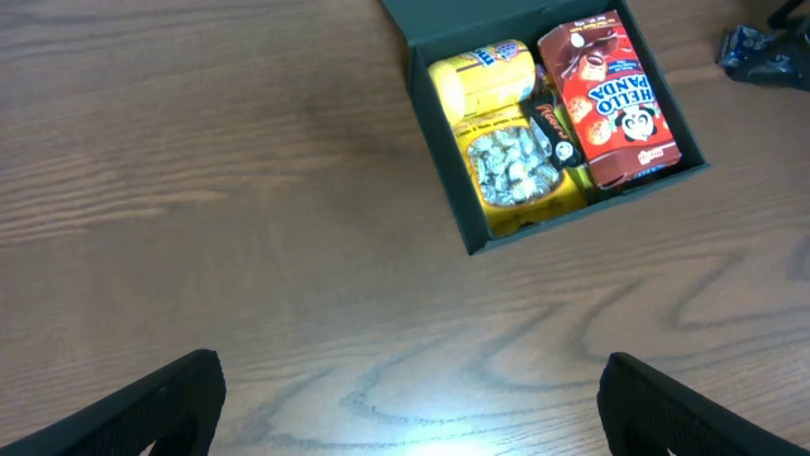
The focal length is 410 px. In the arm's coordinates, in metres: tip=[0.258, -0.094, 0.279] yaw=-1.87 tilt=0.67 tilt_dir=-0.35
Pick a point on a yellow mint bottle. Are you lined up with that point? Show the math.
Yellow mint bottle: pixel (482, 77)
Spot straight below the gripper: (393, 332)
Error right in the image ≈ 0.073 m
Error up in the image ≈ 0.215 m
Image right, in the arm's axes = (cos(yaw), sin(yaw)) = (cos(-1.87), sin(-1.87)) = (-0.295, -0.956)
Image up, in the arm's axes = (-sin(yaw), cos(yaw)) = (0.956, -0.295)
Move = error right × image right + error up × image up = 0.073 × (-0.295, -0.956) + 0.215 × (0.956, -0.295) = (0.184, -0.133) m
Target = tip + move = (0.258, -0.094) + (0.184, -0.133) = (0.442, -0.227) m
Length of the move = √(0.184² + (-0.133)²) = 0.227 m
Lined up (within 0.02 m)? 0.227 ≥ 0.02, so no
